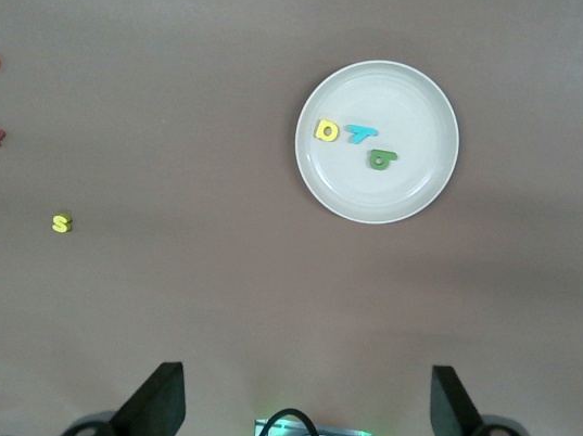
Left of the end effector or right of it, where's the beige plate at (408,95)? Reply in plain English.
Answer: To center on the beige plate at (408,95), the arm must translate right.
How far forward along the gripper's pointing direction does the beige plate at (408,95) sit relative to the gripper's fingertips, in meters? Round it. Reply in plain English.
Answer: Depth-wise, along the approach, the beige plate at (408,95) lies in front of the fingers by 0.36 meters.
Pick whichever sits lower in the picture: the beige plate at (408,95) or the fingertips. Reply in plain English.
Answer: The fingertips are lower in the picture.
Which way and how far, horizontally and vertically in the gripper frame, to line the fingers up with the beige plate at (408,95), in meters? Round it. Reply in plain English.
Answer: In the gripper's frame, pointing the fingers straight at the beige plate at (408,95) calls for a shift of 0.10 meters to the right and 0.17 meters up.
